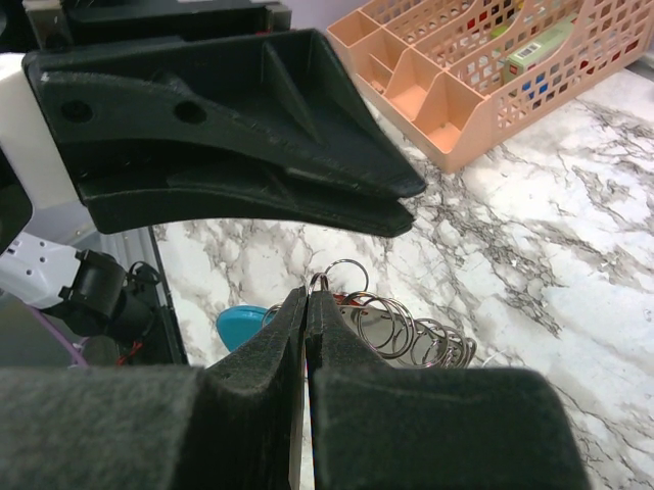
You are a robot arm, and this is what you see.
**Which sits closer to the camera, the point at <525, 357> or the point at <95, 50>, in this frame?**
the point at <95, 50>

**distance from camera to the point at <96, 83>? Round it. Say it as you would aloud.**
twelve centimetres

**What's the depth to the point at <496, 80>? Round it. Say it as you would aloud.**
fifty-seven centimetres

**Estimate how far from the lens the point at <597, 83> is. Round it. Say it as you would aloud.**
fifty-four centimetres

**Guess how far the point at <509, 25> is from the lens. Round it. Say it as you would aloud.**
fifty-nine centimetres

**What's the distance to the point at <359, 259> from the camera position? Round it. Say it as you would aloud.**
fifty-two centimetres

